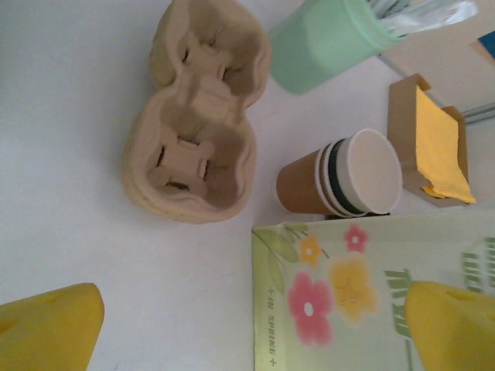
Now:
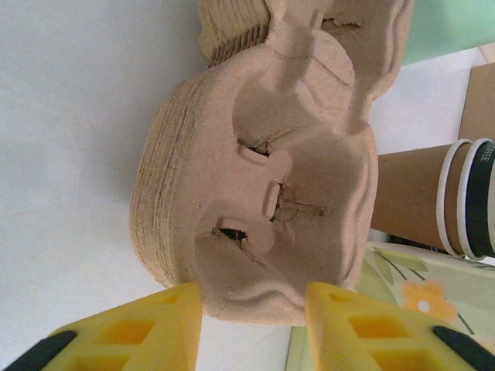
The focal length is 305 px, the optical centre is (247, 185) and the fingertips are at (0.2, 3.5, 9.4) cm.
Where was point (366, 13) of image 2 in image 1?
[244, 62]
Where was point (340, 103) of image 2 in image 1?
[221, 107]
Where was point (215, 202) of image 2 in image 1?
[166, 169]
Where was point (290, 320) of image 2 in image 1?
[201, 212]
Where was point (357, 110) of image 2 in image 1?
[239, 111]
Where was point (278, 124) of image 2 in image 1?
[194, 123]
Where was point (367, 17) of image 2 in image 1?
[245, 64]
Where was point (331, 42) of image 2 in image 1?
[213, 79]
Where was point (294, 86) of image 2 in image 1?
[192, 102]
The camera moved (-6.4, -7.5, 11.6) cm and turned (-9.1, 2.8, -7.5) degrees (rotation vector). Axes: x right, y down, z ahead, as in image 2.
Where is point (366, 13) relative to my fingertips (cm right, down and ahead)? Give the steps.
Same point in image 1: (244, 62)
Lens distortion: small
Corrected for the turn = (244, 62) rotated by (9.1, -2.8, 7.5) degrees = (249, 1)
Parallax in x = 249 − 366 = -117 px
Pixels from centre = 249 − 247 = 2 px
Depth = (focal length × move right − pixels from centre × move ahead) ÷ parallax = (305 × (-6.4) − 2 × 11.6) ÷ (-117) = (-1952 − 23.2) ÷ (-117) = -1975.2 ÷ (-117) = 16.9 cm
Right of the camera = (x − centre x) × depth ÷ focal length = (366 − 247) × 16.9 ÷ 305 = 6.6 cm
Down from the camera = (y − centre y) × depth ÷ focal length = (13 − 185) × 16.9 ÷ 305 = -9.5 cm
From the fingertips = (right, down, depth) − fingertips = (6.6, -9.5, 16.9) − (0.2, 3.5, 9.4) = (6.4, -13.0, 7.5) cm
If I closed now, would that point be between the fingertips? no
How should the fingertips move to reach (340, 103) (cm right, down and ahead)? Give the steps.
Same point in image 1: (221, 107)
Lens distortion: small
Corrected for the turn = (221, 107) rotated by (9.1, -2.8, 7.5) degrees = (218, 48)
Parallax in x = 218 − 340 = -122 px
Pixels from centre = 218 − 247 = -29 px
Depth = (focal length × move right − pixels from centre × move ahead) ÷ parallax = (305 × (-6.4) − (-29) × 11.6) ÷ (-122) = (-1952 − (-336.4)) ÷ (-122) = -1615.6 ÷ (-122) = 13.2 cm
Right of the camera = (x − centre x) × depth ÷ focal length = (340 − 247) × 13.2 ÷ 305 = 4.0 cm
Down from the camera = (y − centre y) × depth ÷ focal length = (103 − 185) × 13.2 ÷ 305 = -3.5 cm
From the fingertips = (right, down, depth) − fingertips = (4.0, -3.5, 13.2) − (0.2, 3.5, 9.4) = (3.8, -7.0, 3.8) cm
If I closed now, would that point be between the fingertips? no
